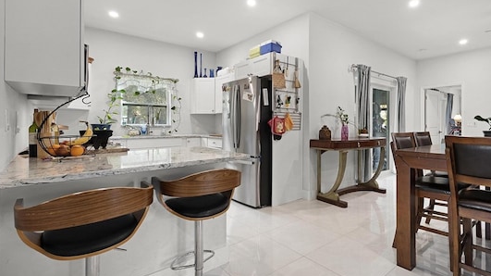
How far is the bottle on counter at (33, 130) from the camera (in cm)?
181.3
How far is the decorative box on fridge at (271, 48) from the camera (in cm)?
366.4
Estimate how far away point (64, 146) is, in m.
1.85
